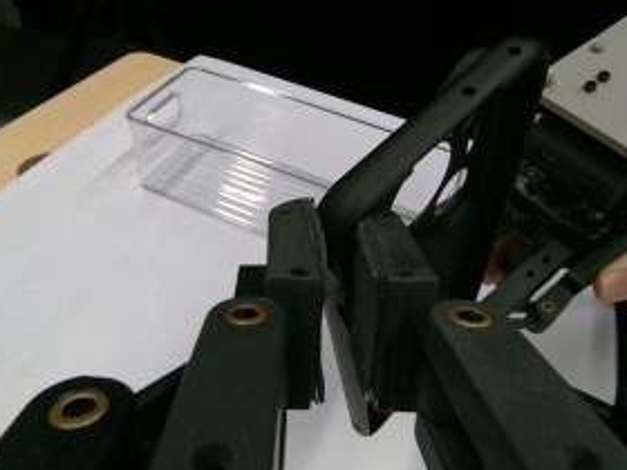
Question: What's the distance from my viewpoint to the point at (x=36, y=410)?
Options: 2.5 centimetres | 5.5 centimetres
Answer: 5.5 centimetres

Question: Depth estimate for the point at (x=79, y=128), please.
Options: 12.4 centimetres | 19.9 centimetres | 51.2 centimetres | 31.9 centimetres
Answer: 51.2 centimetres

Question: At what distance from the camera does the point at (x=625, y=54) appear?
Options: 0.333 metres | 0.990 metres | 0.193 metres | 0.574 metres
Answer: 0.193 metres

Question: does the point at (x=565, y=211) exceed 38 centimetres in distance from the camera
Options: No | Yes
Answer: No

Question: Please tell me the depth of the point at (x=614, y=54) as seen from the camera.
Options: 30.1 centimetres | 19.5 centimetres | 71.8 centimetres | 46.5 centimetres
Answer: 19.5 centimetres

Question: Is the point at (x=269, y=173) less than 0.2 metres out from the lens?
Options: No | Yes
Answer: No

